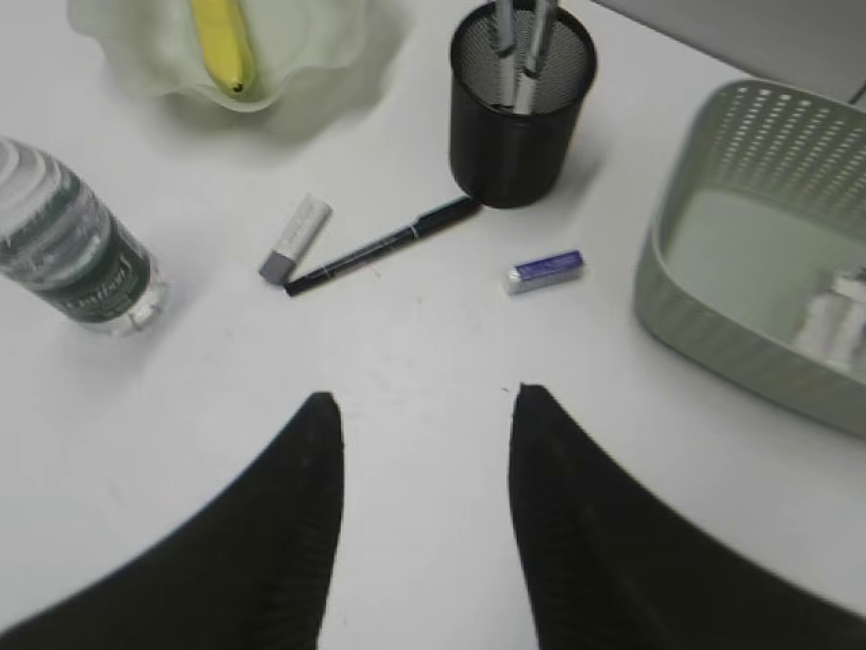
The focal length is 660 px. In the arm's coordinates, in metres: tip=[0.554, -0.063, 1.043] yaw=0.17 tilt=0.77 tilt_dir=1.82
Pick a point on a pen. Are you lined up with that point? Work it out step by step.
Pen: at (382, 244)
Going straight down, the gripper lands at: (457, 504)
Gap right in the picture ≈ -0.044 m
Gap up in the picture ≈ 0.158 m
Picture right, in the arm's axes = (cos(yaw), sin(yaw)) = (cos(0.17), sin(0.17)) = (0.986, 0.169)
Picture up, in the arm's axes = (-sin(yaw), cos(yaw)) = (-0.169, 0.986)
Move = gap right · picture right + gap up · picture up = -0.044 · (0.986, 0.169) + 0.158 · (-0.169, 0.986) = (-0.070, 0.148) m
Goal = tip + move = (0.554, -0.063) + (-0.070, 0.148) = (0.484, 0.085) m
Length of the move = √((-0.070)² + 0.148²) = 0.164 m
Lined up (within 0.02 m)? 0.164 ≥ 0.02, so no
